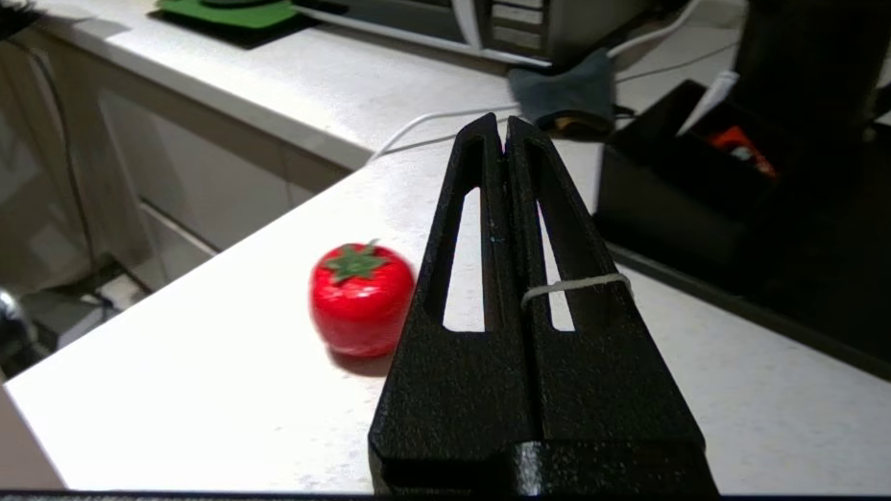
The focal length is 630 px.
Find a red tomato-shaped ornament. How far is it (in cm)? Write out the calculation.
Position in the image: (359, 276)
Edge pixels: (361, 244), (361, 356)
Span in the image = 356 − 244 = 112 px
Actual span ≈ 7.5 cm
Depth = focal length × actual span ÷ span in the image = 630 × 7.5 ÷ 112 = 42.2 cm
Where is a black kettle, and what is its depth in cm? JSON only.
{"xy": [825, 3], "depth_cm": 50.2}
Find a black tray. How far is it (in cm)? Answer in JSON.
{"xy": [825, 276], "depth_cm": 48.1}
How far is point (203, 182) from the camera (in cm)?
106.0
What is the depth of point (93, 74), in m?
1.156
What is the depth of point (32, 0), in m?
1.197
